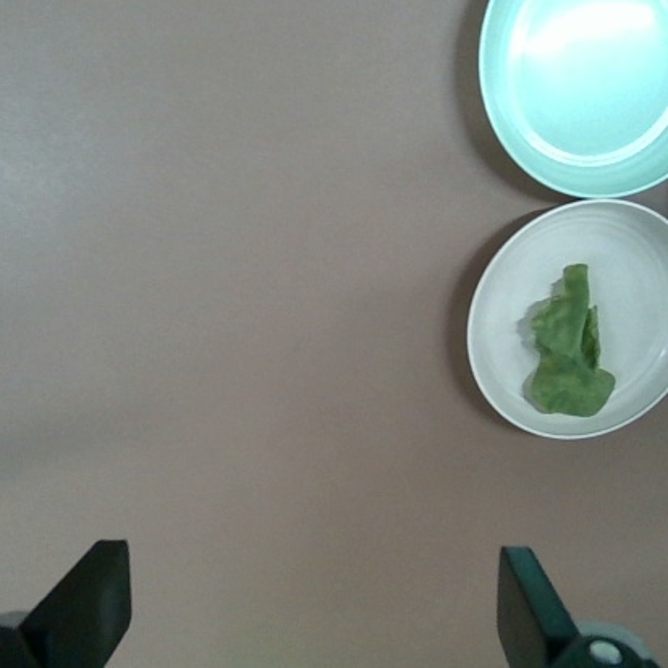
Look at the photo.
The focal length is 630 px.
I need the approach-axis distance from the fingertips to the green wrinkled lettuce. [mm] 333 millimeters in the pointing direction.
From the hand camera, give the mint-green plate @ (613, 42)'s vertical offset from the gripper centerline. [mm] Looks like 252 millimeters up.
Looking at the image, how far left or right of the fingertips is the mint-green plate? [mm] Roughly 198 millimeters right.
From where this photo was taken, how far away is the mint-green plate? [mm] I'd estimate 452 millimeters.
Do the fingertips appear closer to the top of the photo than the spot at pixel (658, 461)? No.
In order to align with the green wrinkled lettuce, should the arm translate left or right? I'd say right.
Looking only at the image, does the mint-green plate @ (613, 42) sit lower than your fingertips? No.
